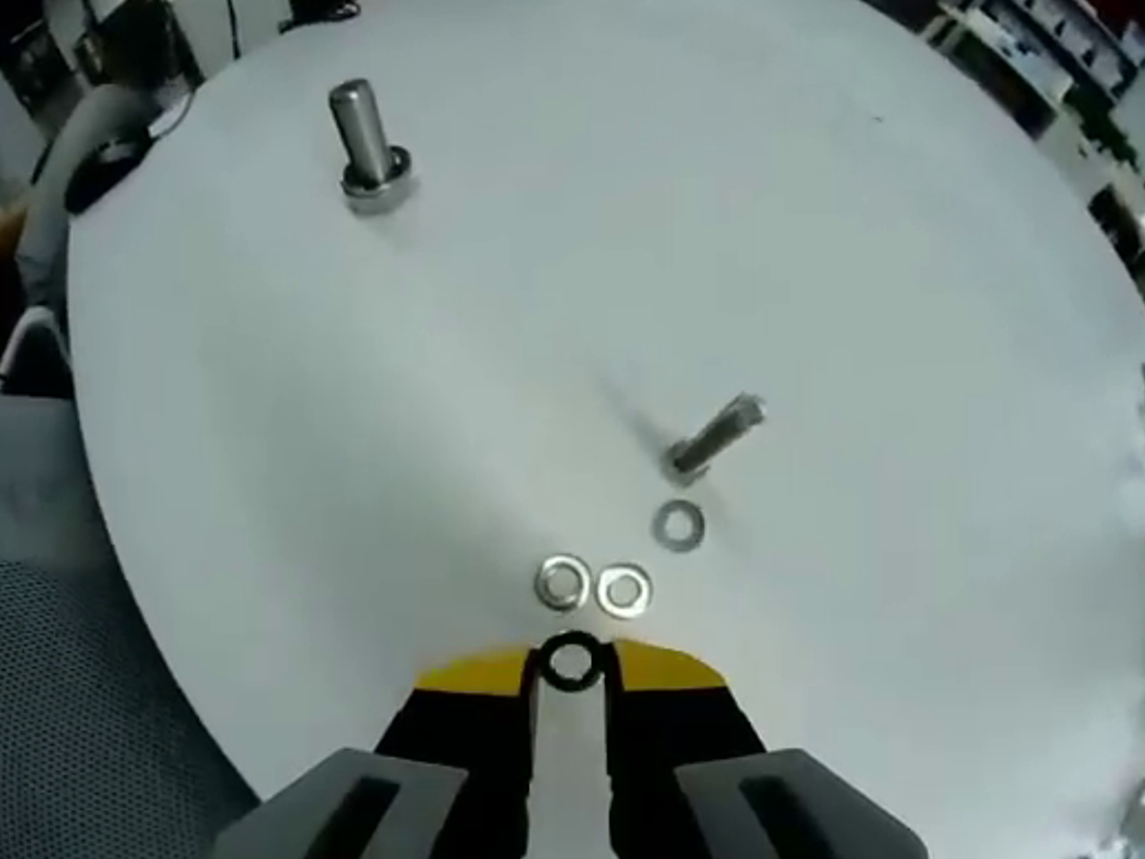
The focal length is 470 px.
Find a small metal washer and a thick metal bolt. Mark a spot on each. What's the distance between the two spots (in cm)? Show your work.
Small metal washer: pixel (621, 572), depth ≈ 15.5 cm
Thick metal bolt: pixel (685, 461), depth ≈ 15.4 cm
Gap in the image plane ≈ 4.4 cm
Depth gap = 15.5 - 15.4 = 0.1 cm
Total distance = √(gap in the image plane² + depth gap²) = √(4.4² + 0.1²) = 4.4 cm
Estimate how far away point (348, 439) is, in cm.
16.6
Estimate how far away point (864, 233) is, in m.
0.207
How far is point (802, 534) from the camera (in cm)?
15.9
